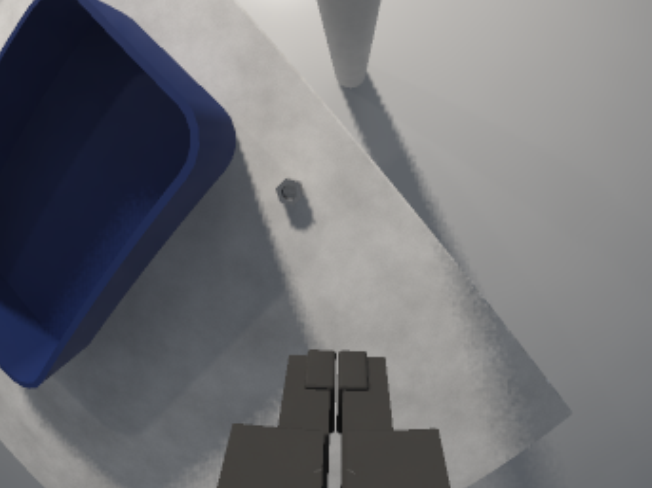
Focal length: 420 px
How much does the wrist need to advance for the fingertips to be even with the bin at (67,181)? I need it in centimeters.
Something like 21.5 centimeters.

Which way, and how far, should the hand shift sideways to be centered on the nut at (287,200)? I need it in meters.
Looks like 0.042 meters left.

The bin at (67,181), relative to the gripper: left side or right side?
Left, no doubt.

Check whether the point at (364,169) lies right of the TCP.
yes

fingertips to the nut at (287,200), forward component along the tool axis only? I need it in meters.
About 0.201 meters, forward only.

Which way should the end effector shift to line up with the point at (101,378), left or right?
Left, judging by the image.

